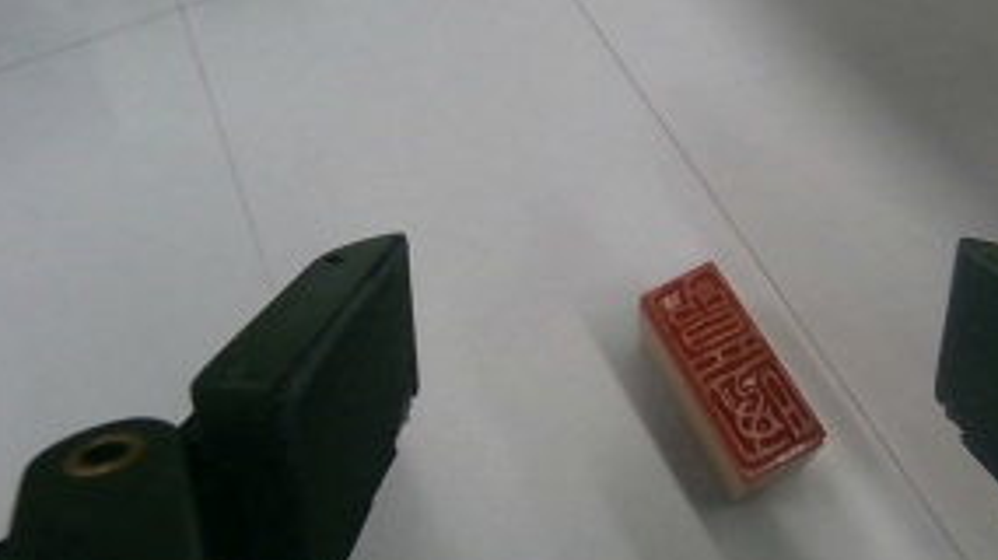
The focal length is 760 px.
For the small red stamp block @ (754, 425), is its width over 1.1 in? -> No.
